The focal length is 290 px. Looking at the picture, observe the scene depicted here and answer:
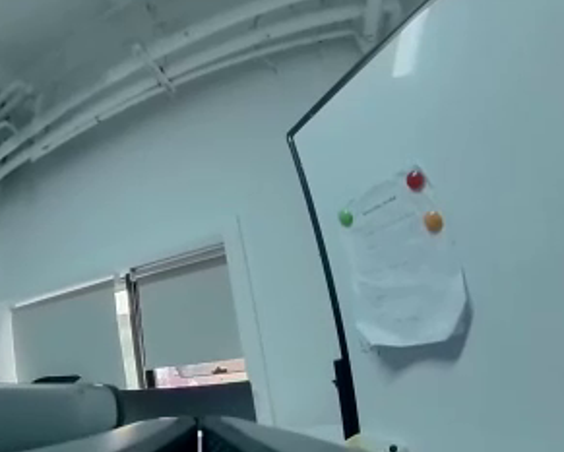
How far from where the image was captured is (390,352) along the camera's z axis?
530mm

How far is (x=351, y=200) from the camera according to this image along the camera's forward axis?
62.6 centimetres

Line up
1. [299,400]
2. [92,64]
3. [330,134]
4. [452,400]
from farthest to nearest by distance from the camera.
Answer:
[92,64], [299,400], [330,134], [452,400]

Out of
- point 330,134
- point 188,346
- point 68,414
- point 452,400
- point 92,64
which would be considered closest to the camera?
point 68,414

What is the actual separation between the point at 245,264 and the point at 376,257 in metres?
1.02

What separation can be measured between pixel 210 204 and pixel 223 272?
1.314ft

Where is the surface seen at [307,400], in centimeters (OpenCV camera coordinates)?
(15.6, 81.5, 127.2)

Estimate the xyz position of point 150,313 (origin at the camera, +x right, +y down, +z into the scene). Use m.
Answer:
(-0.809, 0.539, 1.639)

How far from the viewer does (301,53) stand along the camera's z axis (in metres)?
1.90

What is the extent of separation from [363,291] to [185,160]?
1.52m

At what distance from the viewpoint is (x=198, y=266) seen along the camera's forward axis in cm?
167.7

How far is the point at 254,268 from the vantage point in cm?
150.4

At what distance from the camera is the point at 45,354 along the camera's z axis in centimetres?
161.7

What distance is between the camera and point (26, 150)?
1.69m

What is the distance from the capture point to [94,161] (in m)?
1.92

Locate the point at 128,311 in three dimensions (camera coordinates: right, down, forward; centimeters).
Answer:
(-96.7, 53.8, 164.1)

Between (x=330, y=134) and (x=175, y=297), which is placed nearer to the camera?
(x=330, y=134)

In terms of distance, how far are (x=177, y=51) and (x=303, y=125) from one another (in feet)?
4.71

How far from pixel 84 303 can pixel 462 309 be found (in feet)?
6.96

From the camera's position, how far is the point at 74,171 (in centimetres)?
192.9

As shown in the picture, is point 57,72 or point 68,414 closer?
point 68,414

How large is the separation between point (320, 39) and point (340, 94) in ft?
4.62

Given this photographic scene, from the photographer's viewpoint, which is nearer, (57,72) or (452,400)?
(452,400)
